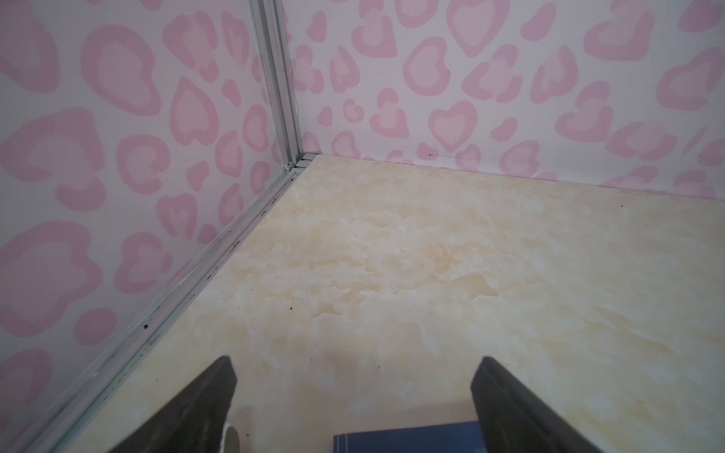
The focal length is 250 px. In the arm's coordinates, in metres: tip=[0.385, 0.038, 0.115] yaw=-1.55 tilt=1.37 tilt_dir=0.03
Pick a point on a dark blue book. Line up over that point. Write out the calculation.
Dark blue book: pixel (457, 438)
Going straight down, the gripper lands at: (353, 448)
Error right in the picture ≈ 0.062 m
Error up in the picture ≈ 0.002 m
Picture right, in the arm's axes = (cos(yaw), sin(yaw)) = (cos(-1.55), sin(-1.55)) = (0.021, -1.000)
Picture up, in the arm's axes = (-sin(yaw), cos(yaw)) = (1.000, 0.021)
Move = error right × picture right + error up × picture up = 0.062 × (0.021, -1.000) + 0.002 × (1.000, 0.021) = (0.003, -0.062) m
Goal = tip + move = (0.385, 0.038) + (0.003, -0.062) = (0.388, -0.024) m
Distance to move = √(0.003² + (-0.062)²) = 0.062 m
Lined up to begin with (within 0.02 m)? 0.062 ≥ 0.02, so no
